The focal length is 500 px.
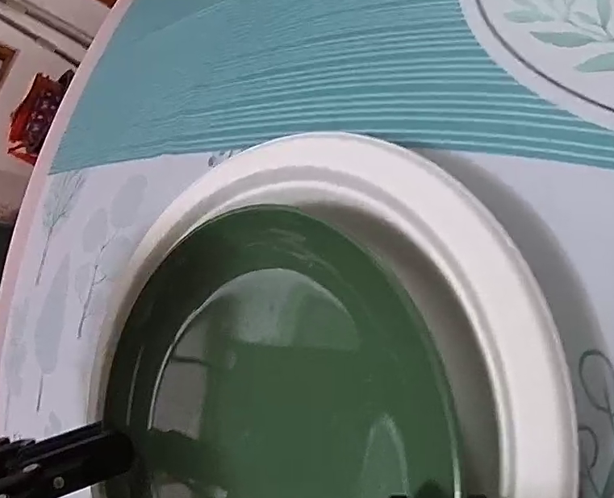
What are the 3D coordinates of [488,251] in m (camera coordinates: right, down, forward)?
(0.045, 0.000, 0.120)

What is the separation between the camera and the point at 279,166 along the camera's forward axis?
7.05 inches

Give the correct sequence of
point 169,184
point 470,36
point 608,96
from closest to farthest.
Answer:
1. point 608,96
2. point 470,36
3. point 169,184

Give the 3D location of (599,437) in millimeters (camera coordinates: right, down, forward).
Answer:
(74, 46, 102)

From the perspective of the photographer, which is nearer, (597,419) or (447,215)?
(597,419)

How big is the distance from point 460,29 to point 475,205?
9.1cm

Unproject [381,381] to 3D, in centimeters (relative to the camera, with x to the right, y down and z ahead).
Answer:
(2.0, 3.6, 13.0)

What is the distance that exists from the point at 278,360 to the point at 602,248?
0.10 m

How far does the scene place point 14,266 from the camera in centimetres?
44.1

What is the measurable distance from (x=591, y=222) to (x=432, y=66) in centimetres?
8.9

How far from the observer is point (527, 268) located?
0.371ft

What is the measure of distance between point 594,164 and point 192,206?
15.2 centimetres

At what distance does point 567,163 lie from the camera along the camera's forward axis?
132 millimetres

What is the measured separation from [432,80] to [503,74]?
0.03 meters

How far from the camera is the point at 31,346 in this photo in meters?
0.35

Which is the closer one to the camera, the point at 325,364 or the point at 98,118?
the point at 325,364

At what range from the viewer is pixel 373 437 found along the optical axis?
0.13m

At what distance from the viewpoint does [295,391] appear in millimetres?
151

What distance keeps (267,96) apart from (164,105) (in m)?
0.10

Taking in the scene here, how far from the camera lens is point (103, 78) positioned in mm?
418

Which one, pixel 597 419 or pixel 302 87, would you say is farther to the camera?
pixel 302 87

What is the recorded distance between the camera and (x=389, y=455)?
0.12 m

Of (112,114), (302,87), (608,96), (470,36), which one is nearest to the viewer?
(608,96)
